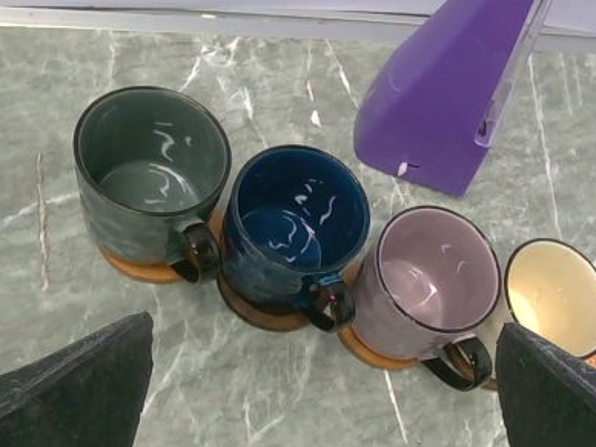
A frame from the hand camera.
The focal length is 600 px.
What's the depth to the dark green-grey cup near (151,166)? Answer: 435 millimeters
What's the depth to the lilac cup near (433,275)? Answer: 444 millimeters
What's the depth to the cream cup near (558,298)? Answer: 435 millimeters
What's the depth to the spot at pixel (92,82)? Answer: 492 millimeters
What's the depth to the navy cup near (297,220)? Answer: 443 millimeters
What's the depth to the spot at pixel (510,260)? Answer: 401 millimeters
